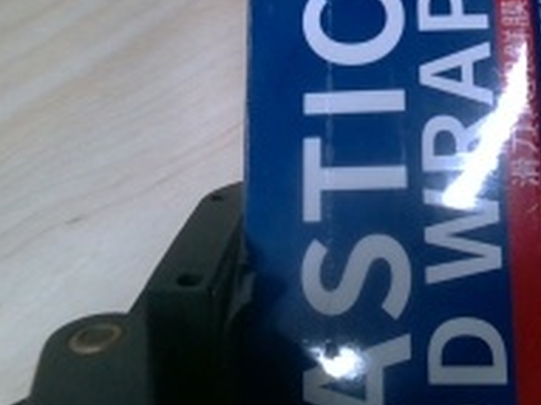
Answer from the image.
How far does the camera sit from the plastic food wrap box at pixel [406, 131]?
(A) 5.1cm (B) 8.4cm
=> B
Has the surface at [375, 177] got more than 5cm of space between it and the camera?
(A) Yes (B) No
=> A
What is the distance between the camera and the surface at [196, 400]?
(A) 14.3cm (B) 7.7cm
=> B
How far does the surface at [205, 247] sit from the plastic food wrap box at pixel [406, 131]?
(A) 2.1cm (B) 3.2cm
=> B
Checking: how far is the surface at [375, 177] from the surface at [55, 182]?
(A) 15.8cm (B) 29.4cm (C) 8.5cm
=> C
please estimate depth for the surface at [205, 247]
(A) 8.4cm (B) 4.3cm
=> A
